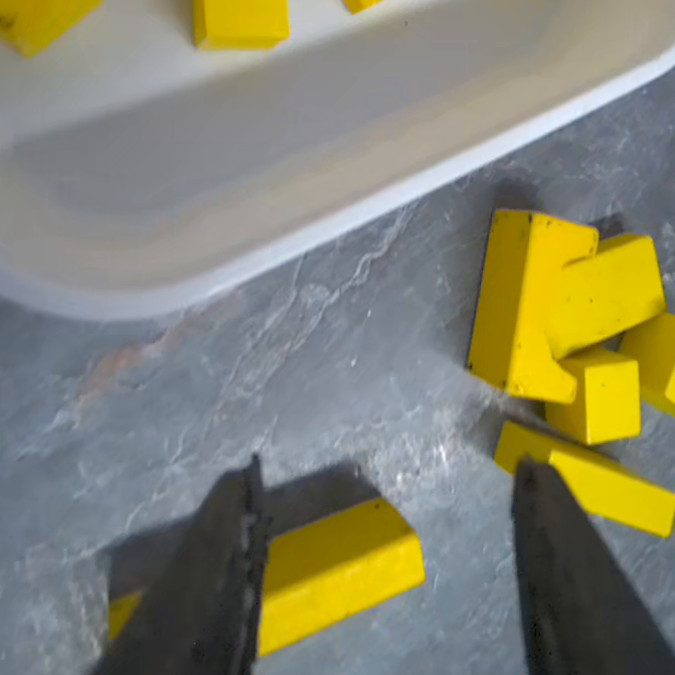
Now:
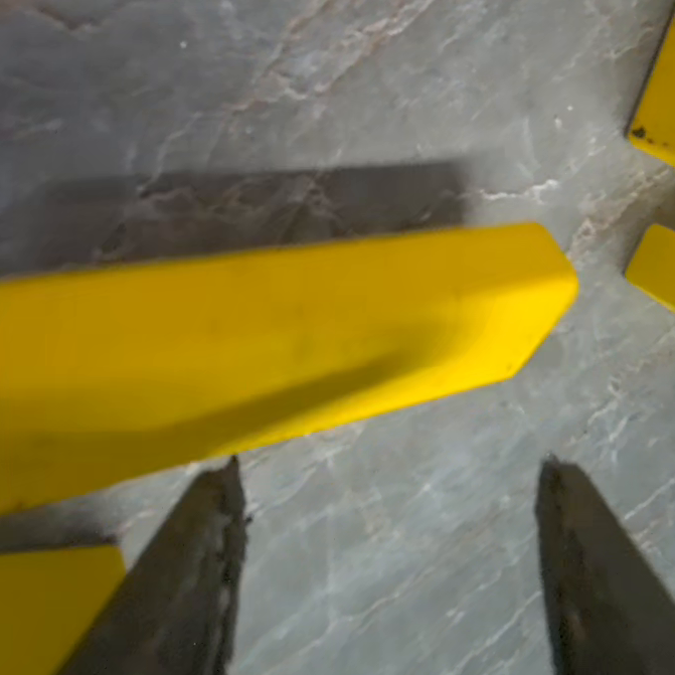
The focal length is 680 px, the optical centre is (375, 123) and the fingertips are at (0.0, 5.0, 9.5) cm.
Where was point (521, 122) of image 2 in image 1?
[388, 377]
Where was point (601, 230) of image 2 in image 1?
[466, 432]
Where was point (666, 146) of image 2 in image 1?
[481, 375]
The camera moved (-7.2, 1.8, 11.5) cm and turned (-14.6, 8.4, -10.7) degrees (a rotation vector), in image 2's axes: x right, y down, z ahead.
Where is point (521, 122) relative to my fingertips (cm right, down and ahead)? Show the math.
In image 1: (388, 377)
Lens distortion: small
With the camera's turn undone = (388, 377) rotated by (14.6, -8.4, 10.7) degrees = (260, 185)
Shift in x = 260 - 521 = -261 px
Pixels from centre = 260 - 375 = -115 px
Depth = (focal length · move right - pixels from centre · move ahead) / shift = (680 · (-7.2) - (-115) · 11.5) / (-261) = (-4896 - (-1322.5)) / (-261) = -3573.5 / (-261) = 13.7 cm
Right of the camera = (x - centre x) · depth / focal length = (521 - 375) · 13.7 / 680 = 2.9 cm
Down from the camera = (y - centre y) · depth / focal length = (122 - 123) · 13.7 / 680 = 0.0 cm
Offset = (right, down, depth) - fingertips = (2.9, 0.0, 13.7) - (0.0, 5.0, 9.5) = (2.9, -5.0, 4.2) cm
Between the fingers? no
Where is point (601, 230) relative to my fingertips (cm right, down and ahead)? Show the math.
In image 1: (466, 432)
Lens distortion: small
With the camera's turn undone = (466, 432) rotated by (14.6, -8.4, 10.7) degrees = (324, 242)
Shift in x = 324 - 601 = -277 px
Pixels from centre = 324 - 375 = -51 px
Depth = (focal length · move right - pixels from centre · move ahead) / shift = (680 · (-7.2) - (-51) · 11.5) / (-277) = (-4896 - (-586.5)) / (-277) = -4309.5 / (-277) = 15.6 cm
Right of the camera ≈ 5.2 cm
Down from the camera ≈ 2.3 cm
Offset = (right, down, depth) - fingertips = (5.2, 2.3, 15.6) - (0.0, 5.0, 9.5) = (5.2, -2.7, 6.1) cm
Between the fingers? no
